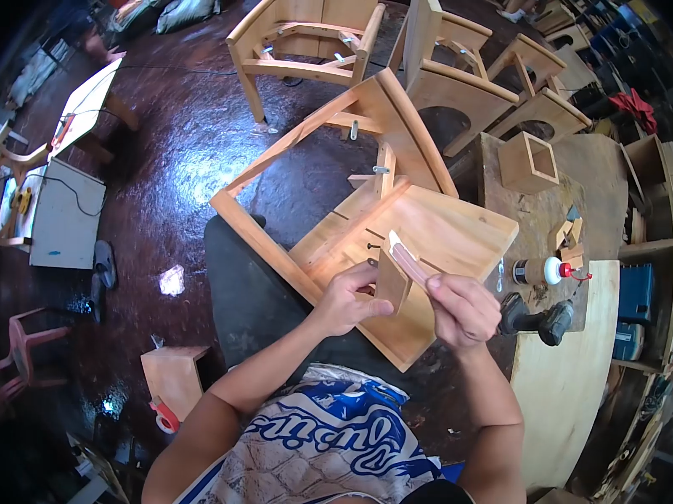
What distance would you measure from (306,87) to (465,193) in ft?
3.340

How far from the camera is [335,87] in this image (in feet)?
3.932

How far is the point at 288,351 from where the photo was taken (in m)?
0.343

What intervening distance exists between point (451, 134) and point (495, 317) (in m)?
1.419

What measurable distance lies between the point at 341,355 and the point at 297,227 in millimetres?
713

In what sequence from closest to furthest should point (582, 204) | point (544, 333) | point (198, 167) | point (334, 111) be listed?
1. point (544, 333)
2. point (334, 111)
3. point (582, 204)
4. point (198, 167)

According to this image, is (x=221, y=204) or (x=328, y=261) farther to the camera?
(x=328, y=261)

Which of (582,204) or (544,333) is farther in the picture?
(582,204)

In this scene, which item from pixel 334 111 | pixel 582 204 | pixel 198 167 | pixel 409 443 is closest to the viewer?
pixel 409 443

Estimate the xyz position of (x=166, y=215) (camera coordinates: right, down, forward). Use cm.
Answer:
(-86.3, -19.5, 109.6)

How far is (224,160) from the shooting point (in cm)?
113.1

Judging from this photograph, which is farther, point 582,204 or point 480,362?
point 582,204

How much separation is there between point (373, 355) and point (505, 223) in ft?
1.333

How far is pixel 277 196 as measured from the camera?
1.110 meters

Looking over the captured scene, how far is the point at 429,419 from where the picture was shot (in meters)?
1.058

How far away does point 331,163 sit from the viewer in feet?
3.799

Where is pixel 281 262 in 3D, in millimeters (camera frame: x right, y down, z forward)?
(-103, 19, 474)

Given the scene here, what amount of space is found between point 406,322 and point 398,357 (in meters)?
0.073

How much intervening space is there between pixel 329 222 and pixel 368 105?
1.241 ft

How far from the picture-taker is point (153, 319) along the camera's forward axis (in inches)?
40.68

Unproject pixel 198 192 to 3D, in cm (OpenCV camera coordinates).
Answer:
(-67.0, -29.5, 110.6)

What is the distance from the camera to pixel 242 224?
43.0 centimetres

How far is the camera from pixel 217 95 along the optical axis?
1207 mm
